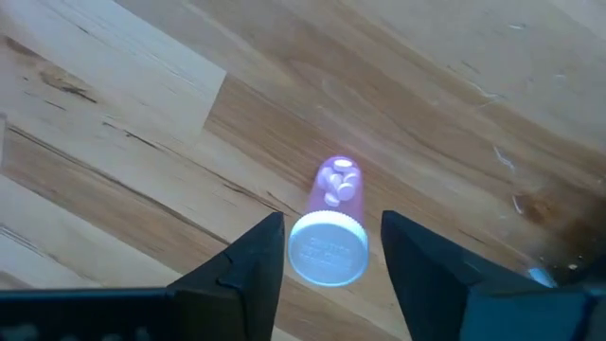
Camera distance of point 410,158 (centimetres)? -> 14.7
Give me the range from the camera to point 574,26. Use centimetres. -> 11.7
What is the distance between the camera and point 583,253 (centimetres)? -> 15.4
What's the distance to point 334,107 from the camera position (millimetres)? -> 143
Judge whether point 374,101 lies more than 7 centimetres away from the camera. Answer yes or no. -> yes
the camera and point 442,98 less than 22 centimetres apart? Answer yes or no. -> yes
